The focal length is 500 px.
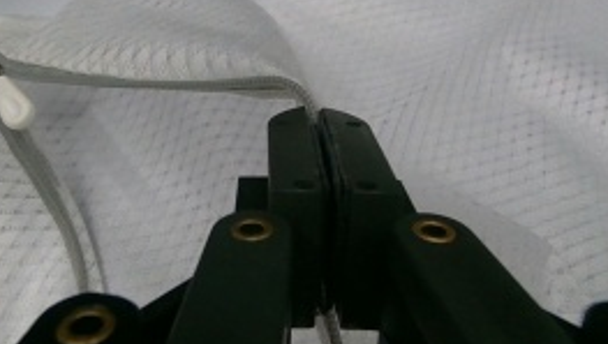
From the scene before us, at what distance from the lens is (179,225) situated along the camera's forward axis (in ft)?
0.621

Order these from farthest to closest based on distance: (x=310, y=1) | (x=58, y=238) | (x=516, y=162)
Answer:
1. (x=310, y=1)
2. (x=516, y=162)
3. (x=58, y=238)

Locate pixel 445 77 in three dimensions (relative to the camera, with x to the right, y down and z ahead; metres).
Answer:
(0.064, -0.043, 0.230)

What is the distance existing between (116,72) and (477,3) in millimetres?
181

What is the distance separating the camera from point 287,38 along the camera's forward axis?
9.17 inches

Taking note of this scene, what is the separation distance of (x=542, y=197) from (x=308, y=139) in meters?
0.143

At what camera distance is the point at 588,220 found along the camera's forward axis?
0.203m

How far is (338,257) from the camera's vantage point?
83mm

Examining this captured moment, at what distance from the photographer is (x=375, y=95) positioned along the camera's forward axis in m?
0.223

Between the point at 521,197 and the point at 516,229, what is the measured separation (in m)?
0.015

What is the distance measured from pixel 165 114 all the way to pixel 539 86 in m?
0.167

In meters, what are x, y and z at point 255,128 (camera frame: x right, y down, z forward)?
(-0.020, -0.018, 0.205)

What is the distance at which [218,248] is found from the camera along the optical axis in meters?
0.070

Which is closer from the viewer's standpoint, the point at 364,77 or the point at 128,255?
the point at 128,255

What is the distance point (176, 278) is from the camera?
180 millimetres

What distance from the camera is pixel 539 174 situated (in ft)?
0.694

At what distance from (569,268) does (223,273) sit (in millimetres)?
168

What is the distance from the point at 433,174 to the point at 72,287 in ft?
0.471

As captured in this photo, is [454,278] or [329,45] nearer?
[454,278]

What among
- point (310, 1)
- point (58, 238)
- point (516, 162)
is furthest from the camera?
point (310, 1)

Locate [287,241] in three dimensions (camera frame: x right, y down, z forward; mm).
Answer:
(-2, 10, 72)

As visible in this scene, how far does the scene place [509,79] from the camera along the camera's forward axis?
0.761 ft
